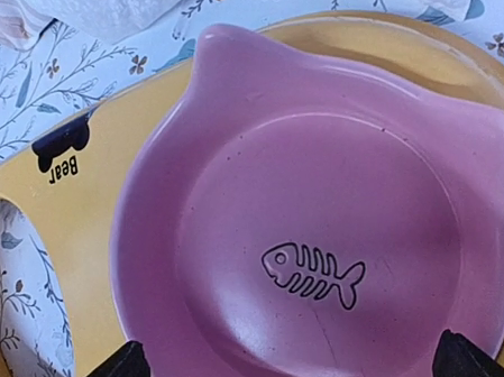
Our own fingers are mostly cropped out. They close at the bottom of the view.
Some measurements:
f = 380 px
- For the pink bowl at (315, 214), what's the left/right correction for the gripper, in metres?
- 0.008 m to the right.
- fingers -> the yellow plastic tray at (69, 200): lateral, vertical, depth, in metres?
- 0.092 m to the left, 0.015 m up and 0.059 m forward, gripper frame.
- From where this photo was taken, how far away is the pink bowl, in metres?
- The depth is 0.126 m.
